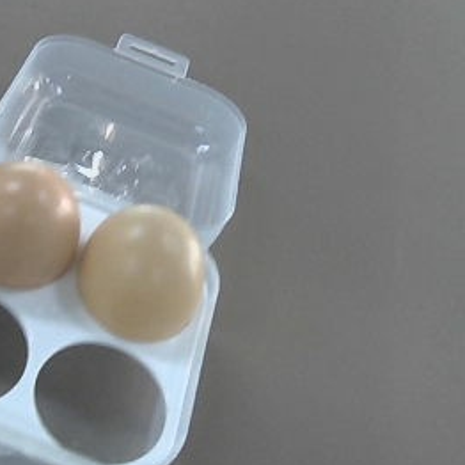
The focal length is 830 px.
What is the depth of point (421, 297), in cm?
37.6
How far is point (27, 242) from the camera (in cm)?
25.9
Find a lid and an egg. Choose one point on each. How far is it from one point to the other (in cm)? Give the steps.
Lid: at (133, 130), depth: about 38.6 cm
Egg: at (15, 231), depth: about 25.8 cm
Difference in the image plane: about 6.0 cm
Depth difference = 38.6 - 25.8 = 12.8 cm
Straight-line distance = sqrt(difference in the image plane^2 + depth difference^2) = sqrt(6.0^2 + 12.8^2) = 14.1 cm
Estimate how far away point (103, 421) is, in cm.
28.1
